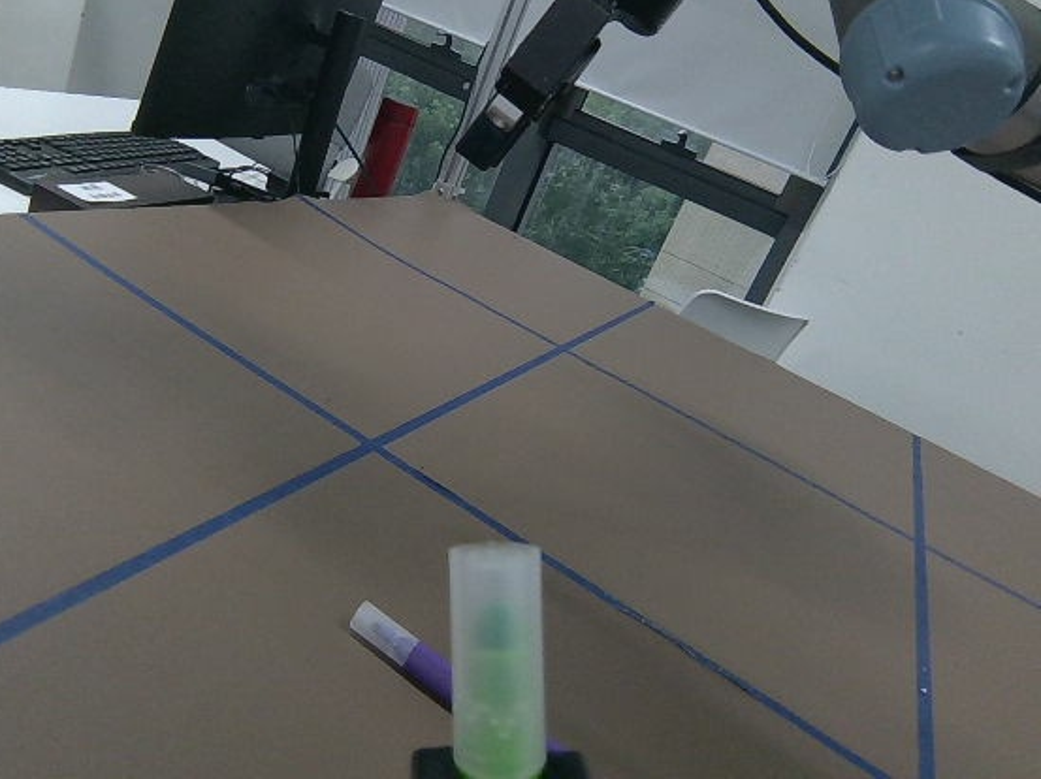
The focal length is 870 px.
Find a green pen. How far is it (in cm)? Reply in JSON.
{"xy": [496, 576], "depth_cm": 14.6}
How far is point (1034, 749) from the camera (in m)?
0.584
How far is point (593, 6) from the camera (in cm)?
45.6
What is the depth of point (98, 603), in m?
0.405
